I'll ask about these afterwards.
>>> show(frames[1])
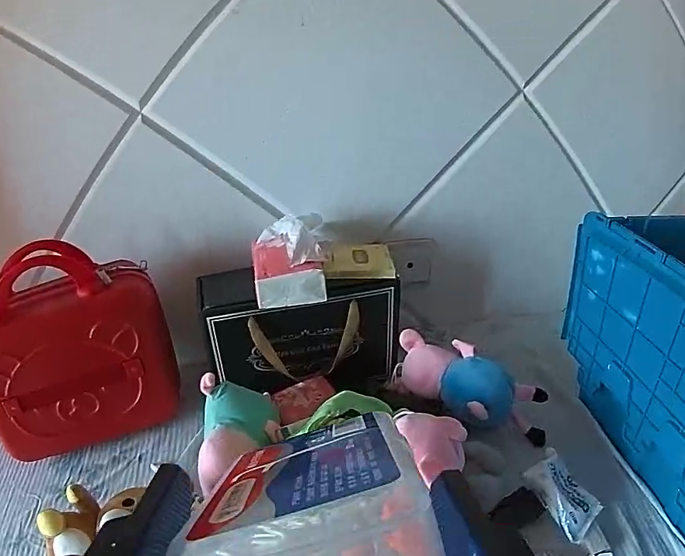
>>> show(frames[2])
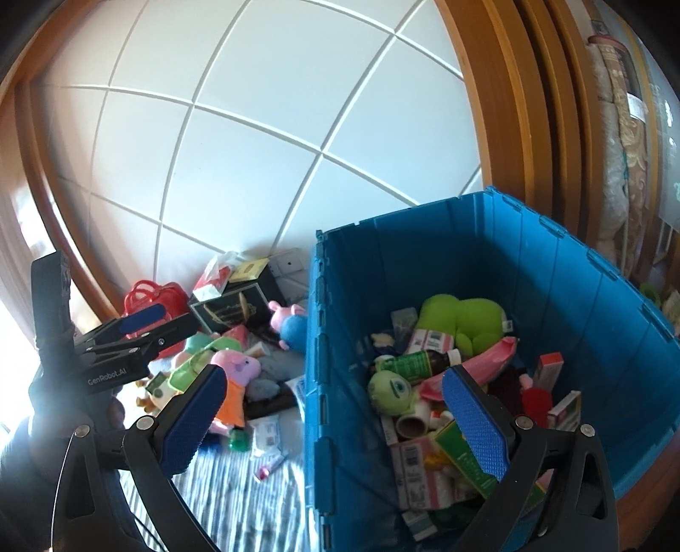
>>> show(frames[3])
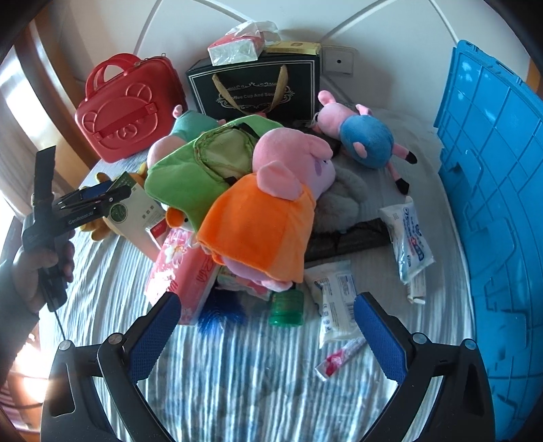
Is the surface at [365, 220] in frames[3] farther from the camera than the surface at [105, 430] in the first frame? no
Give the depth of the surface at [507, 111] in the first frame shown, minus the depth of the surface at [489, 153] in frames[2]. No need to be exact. 228 millimeters
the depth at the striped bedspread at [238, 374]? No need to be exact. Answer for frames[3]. 203 millimeters
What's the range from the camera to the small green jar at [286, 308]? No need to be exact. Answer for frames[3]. 216 millimeters
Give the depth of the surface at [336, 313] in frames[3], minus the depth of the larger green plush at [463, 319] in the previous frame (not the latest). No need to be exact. -289 millimeters
